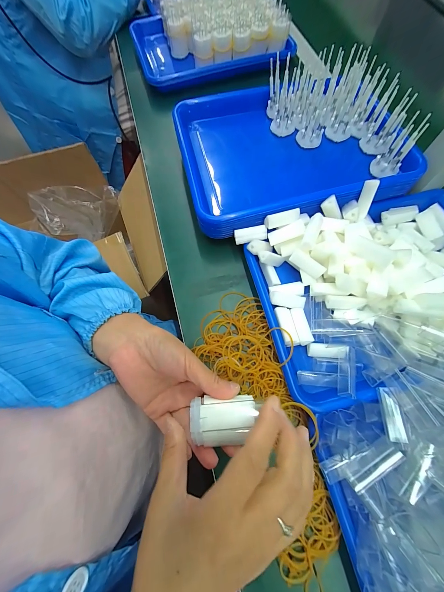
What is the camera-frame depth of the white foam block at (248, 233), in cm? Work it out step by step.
Edge pixels: (234, 238), (267, 231)
True size across the line of sight ≈ 4.7 cm
Apparent size = sqrt((267 - 234)^2 + (238 - 231)^2) = 34 px
Focal length ≈ 230 px
Depth = focal length * true size / apparent size = 230 * 4.7 / 34 = 31.8 cm
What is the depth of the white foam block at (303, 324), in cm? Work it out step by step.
Edge pixels: (296, 308), (307, 344)
True size across the line of sight ≈ 4.9 cm
Apparent size = sqrt((307 - 296)^2 + (344 - 308)^2) = 38 px
Depth = focal length * true size / apparent size = 230 * 4.9 / 38 = 29.7 cm
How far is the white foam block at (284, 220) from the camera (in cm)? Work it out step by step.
Edge pixels: (264, 223), (300, 214)
True size across the line of sight ≈ 5.0 cm
Apparent size = sqrt((300 - 264)^2 + (223 - 214)^2) = 37 px
Depth = focal length * true size / apparent size = 230 * 5.0 / 37 = 31.1 cm
